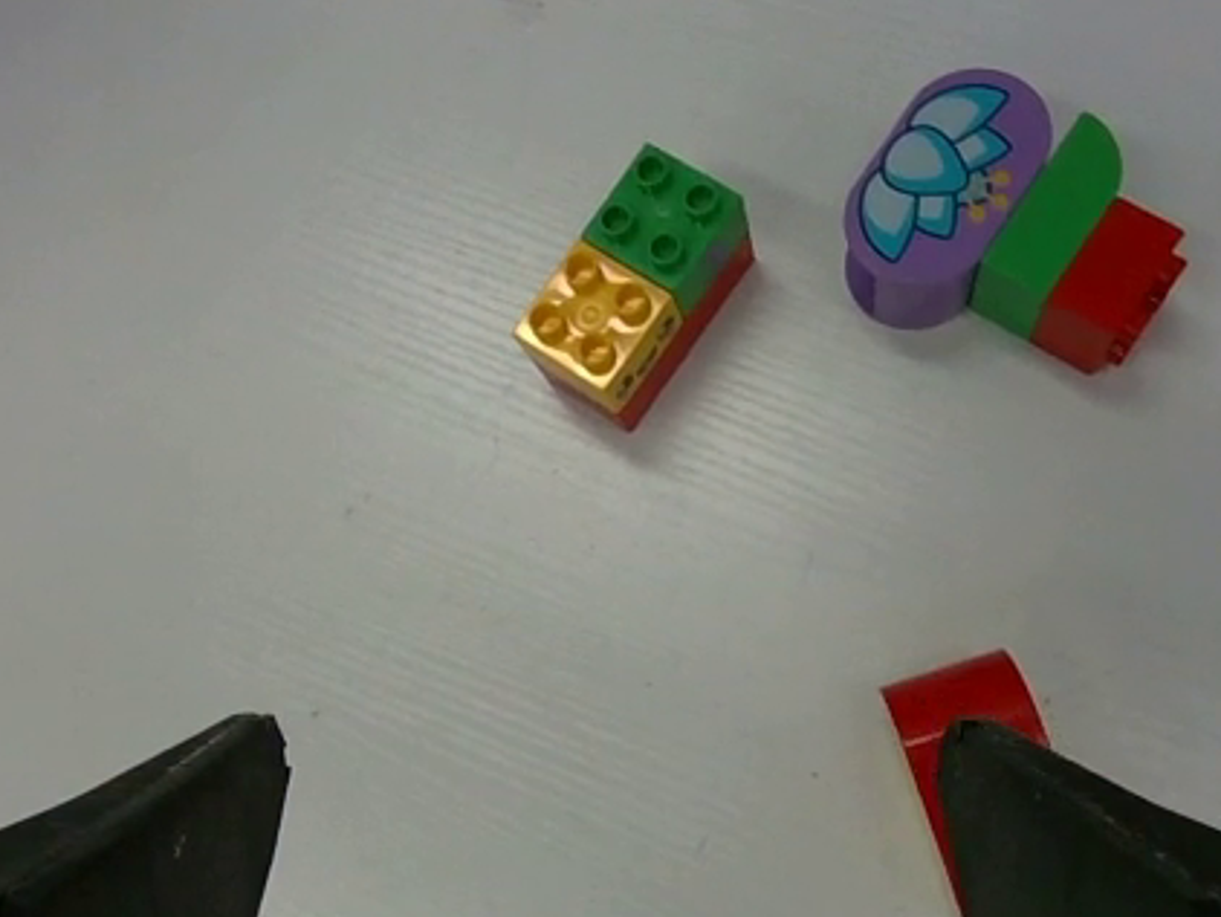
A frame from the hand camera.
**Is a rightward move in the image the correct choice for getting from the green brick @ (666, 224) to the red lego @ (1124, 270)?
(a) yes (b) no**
a

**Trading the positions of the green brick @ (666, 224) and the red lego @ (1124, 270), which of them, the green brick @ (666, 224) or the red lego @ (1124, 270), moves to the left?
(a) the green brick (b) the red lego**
b

